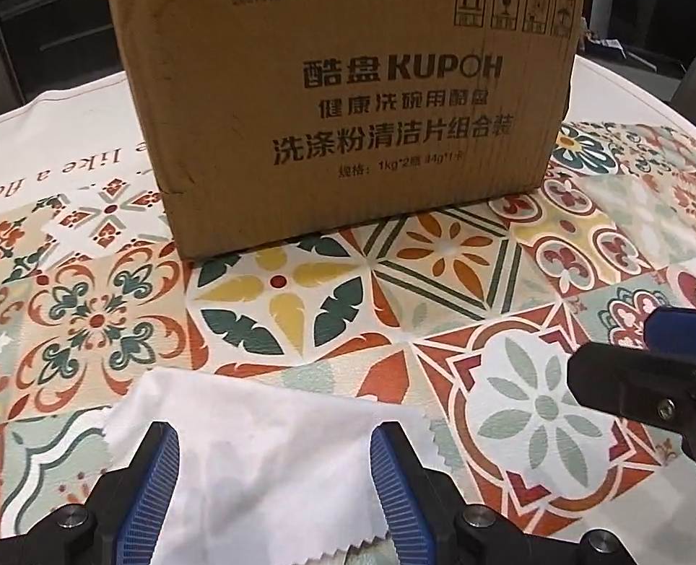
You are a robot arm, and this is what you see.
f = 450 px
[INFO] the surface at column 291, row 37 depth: 151 mm
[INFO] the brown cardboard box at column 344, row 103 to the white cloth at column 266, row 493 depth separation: 55 mm
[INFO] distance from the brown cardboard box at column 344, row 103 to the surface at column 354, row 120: 11 mm
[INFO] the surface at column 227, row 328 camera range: 187 mm
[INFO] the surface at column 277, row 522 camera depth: 120 mm
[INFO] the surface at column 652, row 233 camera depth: 259 mm
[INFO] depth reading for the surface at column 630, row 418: 93 mm
